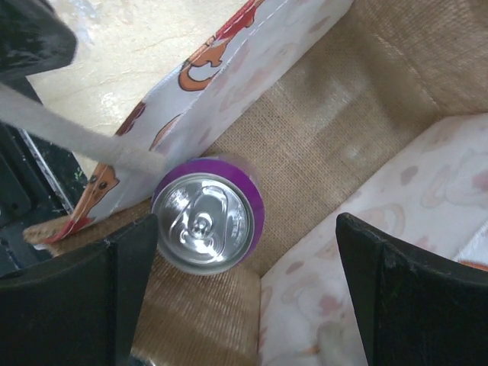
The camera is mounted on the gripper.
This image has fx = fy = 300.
If the jaws kept going straight ahead, would they pass within 5 cm of the canvas bag at pixel (399, 66)? Answer yes or no. -> No.
How far is the purple beverage can at pixel (207, 203) from where the fingertips are? -> About 2.1 cm.
How far forward, along the gripper's axis, is the canvas bag at pixel (399, 66) from the tips of the jaws? -> About 14.9 cm.
